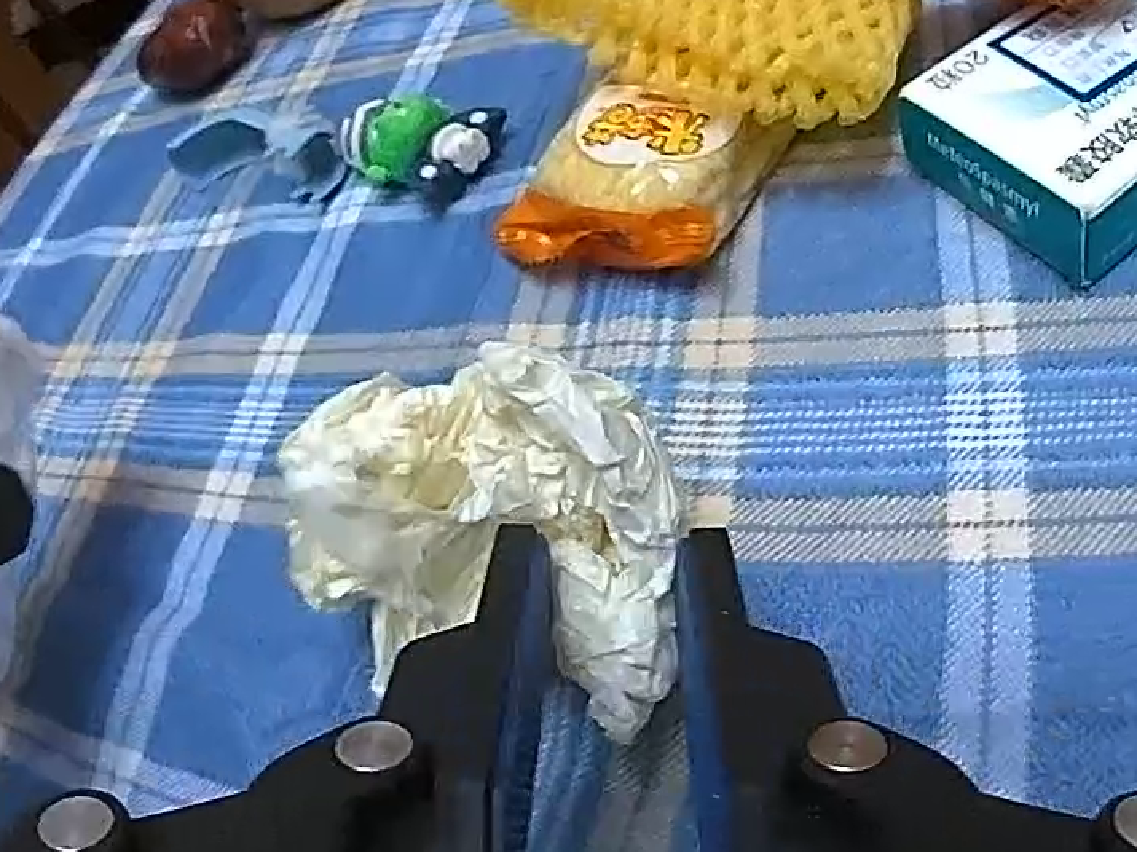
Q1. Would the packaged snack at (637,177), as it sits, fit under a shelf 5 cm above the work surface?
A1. Yes

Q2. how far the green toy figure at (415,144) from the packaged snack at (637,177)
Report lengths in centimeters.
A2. Just about 7.2 cm.

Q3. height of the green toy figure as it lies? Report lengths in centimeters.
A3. Its top is 1.8 cm up.

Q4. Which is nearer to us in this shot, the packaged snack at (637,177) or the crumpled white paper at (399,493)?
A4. I'd say the crumpled white paper.

